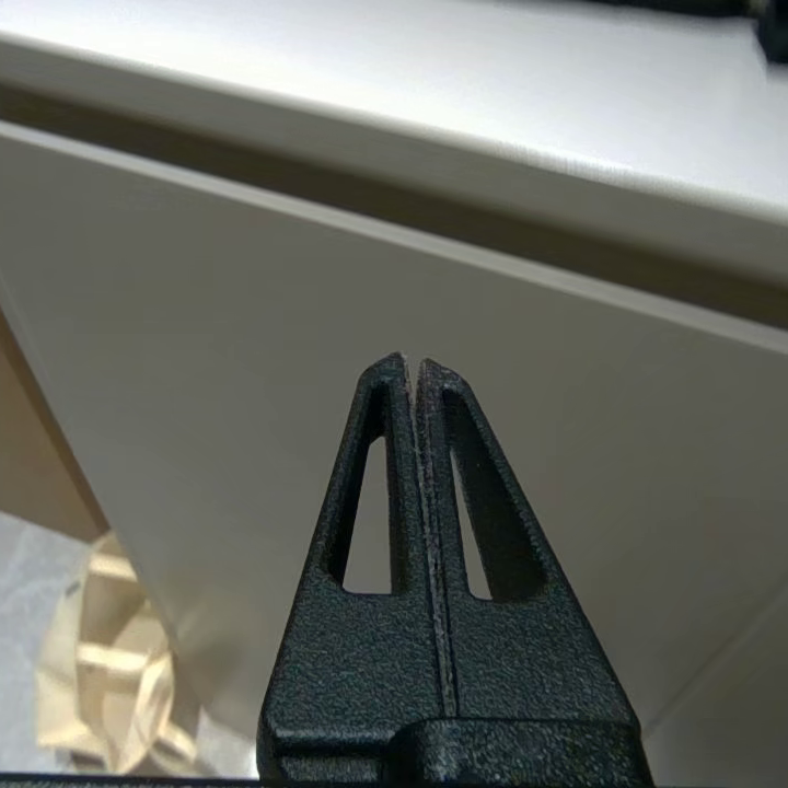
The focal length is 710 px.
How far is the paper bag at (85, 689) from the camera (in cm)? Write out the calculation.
Real size ≈ 19.4 cm
Edges: (35, 714), (171, 649)
Size in the image = √((171 - 35)² + (714 - 649)²) = 151 px
Distance = focal length × real size / size in the image = 710 × 19.4 / 151 = 91.2 cm
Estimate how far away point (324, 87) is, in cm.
29.7
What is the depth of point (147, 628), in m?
0.975
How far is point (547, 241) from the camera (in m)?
0.295
